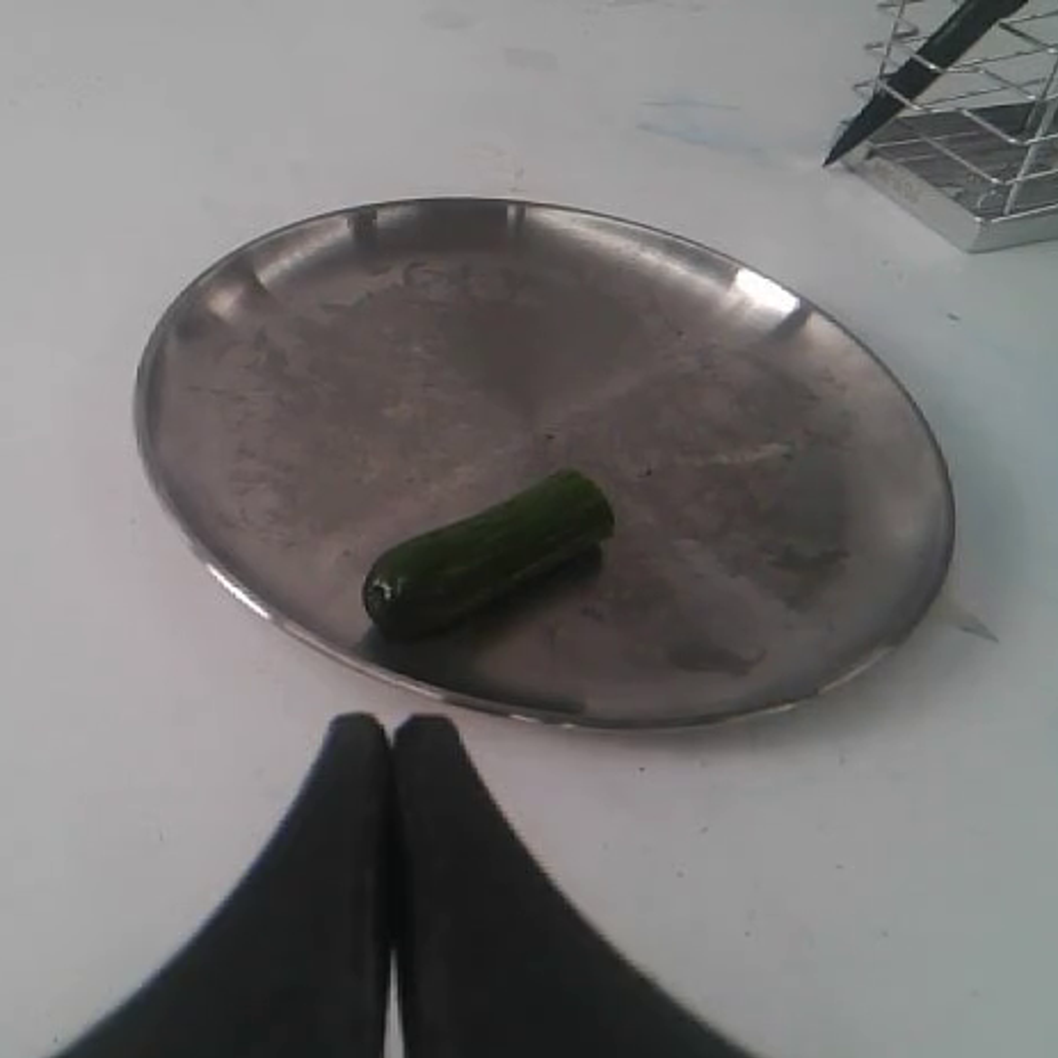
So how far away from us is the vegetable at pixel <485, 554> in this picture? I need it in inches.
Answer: about 12.3 in
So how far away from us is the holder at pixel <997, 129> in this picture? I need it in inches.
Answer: about 23.3 in
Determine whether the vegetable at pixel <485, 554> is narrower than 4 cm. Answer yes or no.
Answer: yes
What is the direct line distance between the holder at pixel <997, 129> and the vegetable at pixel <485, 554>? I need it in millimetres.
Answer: about 455 mm
